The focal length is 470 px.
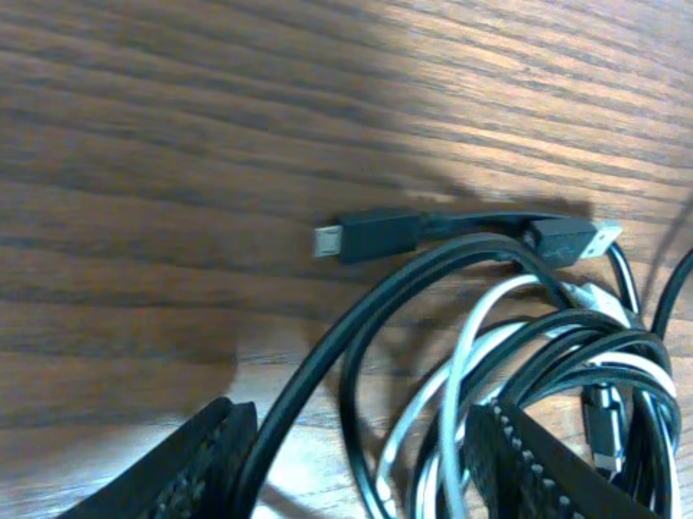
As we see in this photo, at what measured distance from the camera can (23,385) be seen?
0.093m

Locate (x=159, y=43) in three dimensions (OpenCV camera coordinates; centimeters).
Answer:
(-3.8, -4.4, 9.7)

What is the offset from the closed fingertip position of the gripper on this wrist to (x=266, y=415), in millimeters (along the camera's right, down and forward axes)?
(-20, 1, 9)

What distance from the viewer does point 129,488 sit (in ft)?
0.206

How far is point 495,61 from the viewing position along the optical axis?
0.422ft

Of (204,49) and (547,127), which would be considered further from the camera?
(547,127)

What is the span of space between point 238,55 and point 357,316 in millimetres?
64

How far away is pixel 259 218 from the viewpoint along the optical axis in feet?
0.352

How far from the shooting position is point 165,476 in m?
0.067

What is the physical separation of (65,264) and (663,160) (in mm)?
182

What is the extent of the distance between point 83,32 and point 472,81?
0.092 meters

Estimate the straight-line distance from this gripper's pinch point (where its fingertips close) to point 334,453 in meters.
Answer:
0.029

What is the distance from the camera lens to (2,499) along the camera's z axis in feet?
0.304

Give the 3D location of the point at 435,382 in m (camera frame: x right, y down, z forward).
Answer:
(0.024, 0.034, 0.127)

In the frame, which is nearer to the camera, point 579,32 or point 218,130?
point 218,130

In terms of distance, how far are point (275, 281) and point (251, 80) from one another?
0.045 m

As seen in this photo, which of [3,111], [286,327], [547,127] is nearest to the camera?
[3,111]

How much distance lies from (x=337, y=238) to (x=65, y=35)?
2.66 inches

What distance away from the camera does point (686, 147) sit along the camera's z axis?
163mm

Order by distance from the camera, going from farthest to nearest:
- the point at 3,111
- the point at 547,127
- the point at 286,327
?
the point at 547,127, the point at 286,327, the point at 3,111

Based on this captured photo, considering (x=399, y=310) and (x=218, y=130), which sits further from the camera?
(x=399, y=310)

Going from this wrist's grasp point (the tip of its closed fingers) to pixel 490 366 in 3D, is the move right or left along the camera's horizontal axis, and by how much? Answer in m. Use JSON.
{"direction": "right", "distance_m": 0.035}

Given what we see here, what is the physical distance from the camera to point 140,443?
10.1cm

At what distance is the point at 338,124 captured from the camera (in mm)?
113

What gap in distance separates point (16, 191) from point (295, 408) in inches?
2.77

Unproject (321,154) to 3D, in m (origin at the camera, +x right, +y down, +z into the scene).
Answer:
(-0.006, -0.025, 0.112)

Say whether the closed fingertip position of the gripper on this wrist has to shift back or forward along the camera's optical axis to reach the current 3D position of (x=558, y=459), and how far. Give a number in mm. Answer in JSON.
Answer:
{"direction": "back", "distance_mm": 27}
